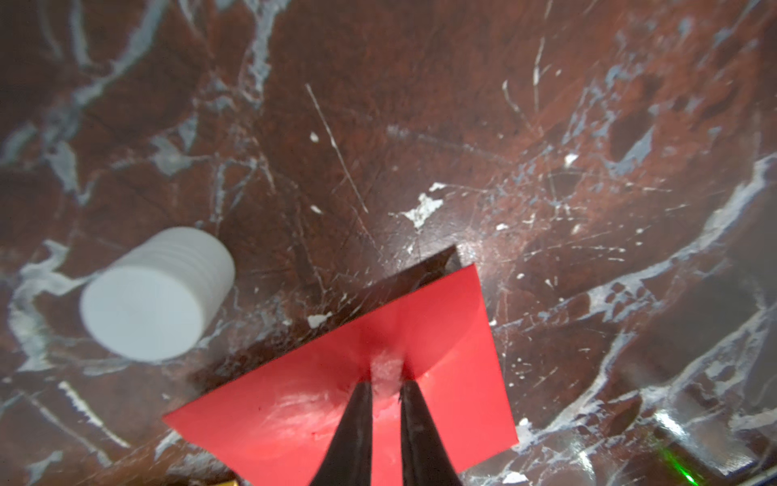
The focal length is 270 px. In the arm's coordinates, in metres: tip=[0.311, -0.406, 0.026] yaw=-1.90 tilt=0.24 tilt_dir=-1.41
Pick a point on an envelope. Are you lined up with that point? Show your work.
Envelope: pixel (319, 403)
Spot straight below the gripper: (383, 380)
Error right in the image ≈ -0.023 m
Error up in the image ≈ -0.006 m
Image right, in the arm's axes = (cos(yaw), sin(yaw)) = (cos(-1.90), sin(-1.90)) = (-0.323, -0.946)
Image up, in the arm's axes = (-sin(yaw), cos(yaw)) = (0.946, -0.323)
Move = error right * image right + error up * image up = -0.023 * (-0.323, -0.946) + (-0.006) * (0.946, -0.323) = (0.002, 0.024) m
Target = tip + move = (0.311, -0.406) + (0.002, 0.024) = (0.313, -0.382) m
Distance to move = sqrt(0.002^2 + 0.024^2) = 0.024 m
Lined up (within 0.02 m)? 0.024 >= 0.02, so no
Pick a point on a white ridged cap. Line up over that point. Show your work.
White ridged cap: pixel (156, 294)
Spot straight below the gripper: (383, 380)
Error right in the image ≈ -0.052 m
Error up in the image ≈ 0.051 m
Image right, in the arm's axes = (cos(yaw), sin(yaw)) = (cos(-1.90), sin(-1.90)) = (-0.323, -0.946)
Image up, in the arm's axes = (-sin(yaw), cos(yaw)) = (0.946, -0.323)
Move = error right * image right + error up * image up = -0.052 * (-0.323, -0.946) + 0.051 * (0.946, -0.323) = (0.065, 0.033) m
Target = tip + move = (0.311, -0.406) + (0.065, 0.033) = (0.376, -0.373) m
Distance to move = sqrt(0.065^2 + 0.033^2) = 0.073 m
Lined up before the move (within 0.02 m)? 0.073 >= 0.02, so no
